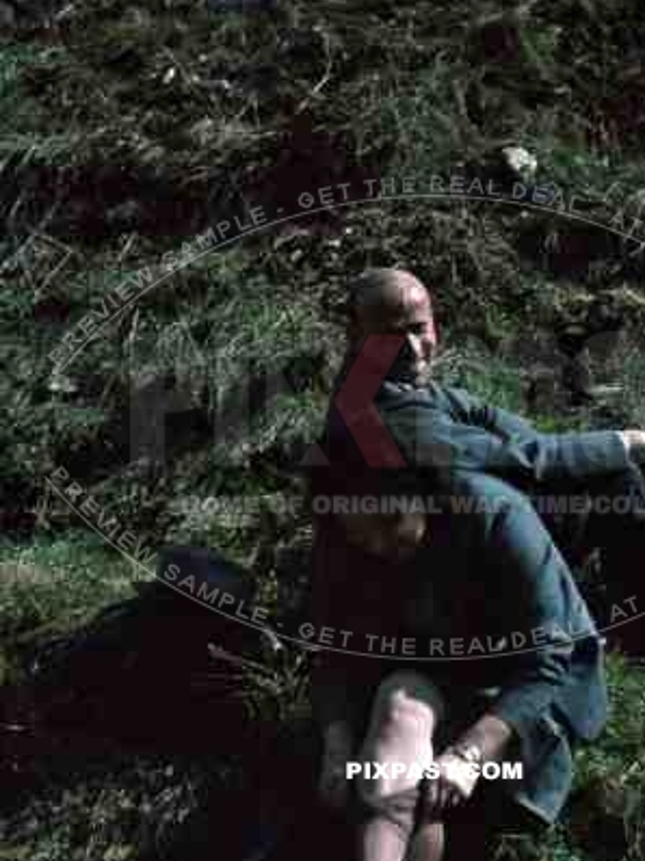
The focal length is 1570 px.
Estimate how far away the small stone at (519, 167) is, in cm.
521.1
